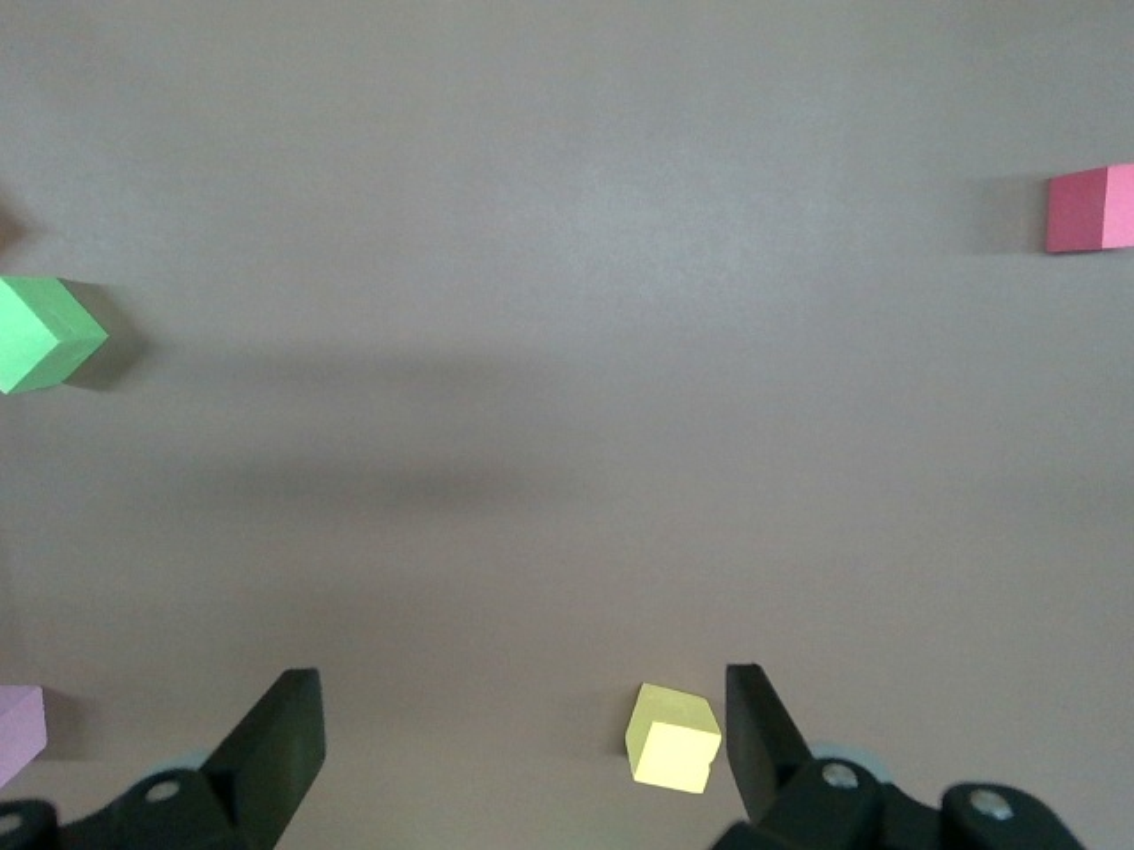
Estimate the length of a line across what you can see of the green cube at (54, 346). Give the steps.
Physical size ≈ 8.2 cm
Edge pixels: (54, 278), (54, 385)
Size in pixels = 385 - 278 = 107 px
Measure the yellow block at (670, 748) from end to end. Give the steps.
Physical size ≈ 7.9 cm
Edge pixels: (661, 786), (684, 693)
Size in pixels = sqrt((684 - 661)^2 + (786 - 693)^2) = 96 px
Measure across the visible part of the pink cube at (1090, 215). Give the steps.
Physical size ≈ 6.0 cm
Edge pixels: (1090, 170), (1090, 250)
Size in pixels = 250 - 170 = 80 px
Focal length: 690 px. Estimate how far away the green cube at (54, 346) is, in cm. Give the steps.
Distance = focal length * physical size / size in pixels = 690 * 8.2 / 107 = 52.9 cm
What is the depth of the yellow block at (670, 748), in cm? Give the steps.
Distance = focal length * physical size / size in pixels = 690 * 7.9 / 96 = 56.8 cm
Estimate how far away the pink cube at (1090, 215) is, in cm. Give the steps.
Distance = focal length * physical size / size in pixels = 690 * 6.0 / 80 = 51.8 cm
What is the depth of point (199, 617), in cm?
59.6
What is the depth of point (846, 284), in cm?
56.2
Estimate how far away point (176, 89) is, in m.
0.514
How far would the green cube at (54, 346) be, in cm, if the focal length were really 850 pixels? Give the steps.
Distance = focal length * physical size / size in pixels = 850 * 8.2 / 107 = 65.1 cm
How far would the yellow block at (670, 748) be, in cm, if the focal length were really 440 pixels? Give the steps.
Distance = focal length * physical size / size in pixels = 440 * 7.9 / 96 = 36.2 cm
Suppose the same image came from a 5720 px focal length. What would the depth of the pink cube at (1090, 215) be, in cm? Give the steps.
Distance = focal length * physical size / size in pixels = 5720 * 6.0 / 80 = 429.0 cm
